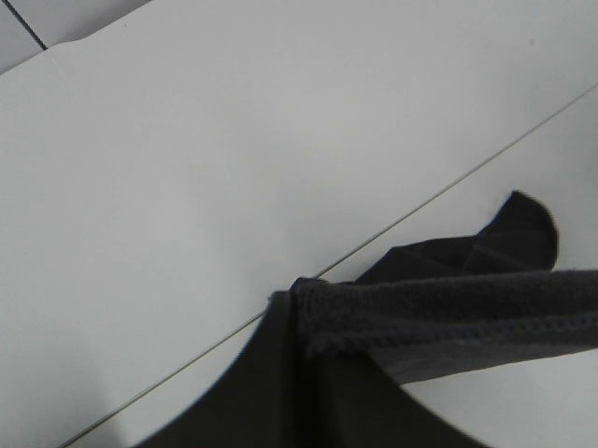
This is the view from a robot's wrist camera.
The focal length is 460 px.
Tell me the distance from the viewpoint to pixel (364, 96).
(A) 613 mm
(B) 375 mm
(A) 613 mm
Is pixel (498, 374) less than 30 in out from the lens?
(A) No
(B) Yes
(B) Yes
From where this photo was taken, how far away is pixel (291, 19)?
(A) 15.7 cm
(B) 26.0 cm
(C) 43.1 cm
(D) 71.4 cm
(D) 71.4 cm
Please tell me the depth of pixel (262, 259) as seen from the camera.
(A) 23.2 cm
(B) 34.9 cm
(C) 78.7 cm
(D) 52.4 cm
(D) 52.4 cm
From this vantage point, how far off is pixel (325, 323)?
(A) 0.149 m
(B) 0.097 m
(B) 0.097 m
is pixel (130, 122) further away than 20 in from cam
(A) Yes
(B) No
(A) Yes
